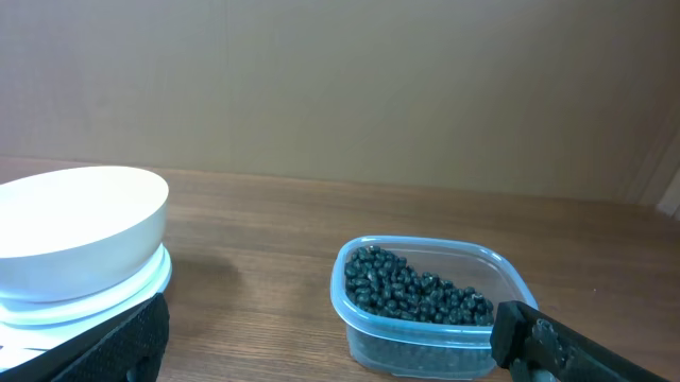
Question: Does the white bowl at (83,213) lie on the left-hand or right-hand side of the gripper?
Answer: left

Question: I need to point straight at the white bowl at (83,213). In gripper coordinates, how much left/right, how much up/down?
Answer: left by 0.277 m, down by 0.106 m

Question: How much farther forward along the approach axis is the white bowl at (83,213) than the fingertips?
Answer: 0.254 m

